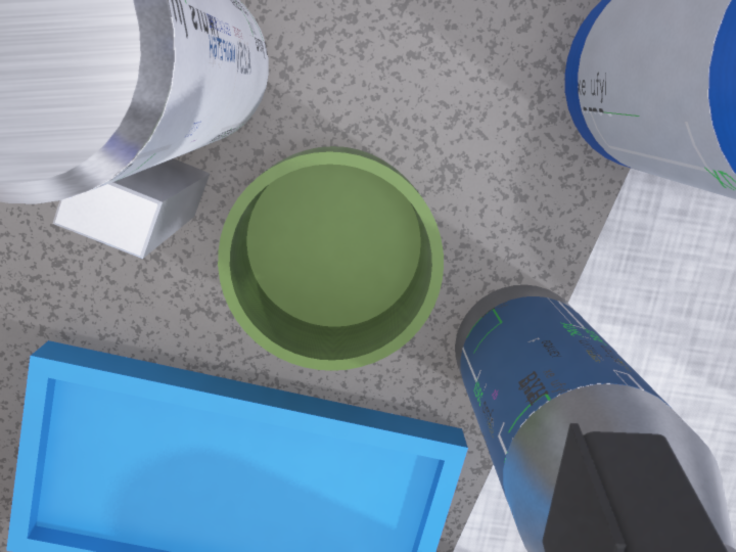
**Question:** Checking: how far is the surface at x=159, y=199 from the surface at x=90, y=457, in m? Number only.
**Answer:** 0.132

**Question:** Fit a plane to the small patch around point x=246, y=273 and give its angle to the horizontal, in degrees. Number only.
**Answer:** 87

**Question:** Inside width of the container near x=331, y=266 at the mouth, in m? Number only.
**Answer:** 0.064

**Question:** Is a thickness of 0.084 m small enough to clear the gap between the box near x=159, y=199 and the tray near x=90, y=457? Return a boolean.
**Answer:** False

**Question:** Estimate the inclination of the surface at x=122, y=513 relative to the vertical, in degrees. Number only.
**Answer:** 90

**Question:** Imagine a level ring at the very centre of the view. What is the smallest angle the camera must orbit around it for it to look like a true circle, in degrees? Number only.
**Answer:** 15

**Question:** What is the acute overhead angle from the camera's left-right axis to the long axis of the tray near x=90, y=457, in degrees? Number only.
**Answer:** 14

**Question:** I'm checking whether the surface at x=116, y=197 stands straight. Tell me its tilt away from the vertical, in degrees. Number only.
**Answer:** 90

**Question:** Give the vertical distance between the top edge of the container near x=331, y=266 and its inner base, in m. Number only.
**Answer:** 0.030

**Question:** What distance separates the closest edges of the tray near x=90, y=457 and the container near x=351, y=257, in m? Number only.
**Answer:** 0.027

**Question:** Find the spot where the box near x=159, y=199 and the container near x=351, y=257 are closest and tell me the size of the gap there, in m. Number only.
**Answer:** 0.014

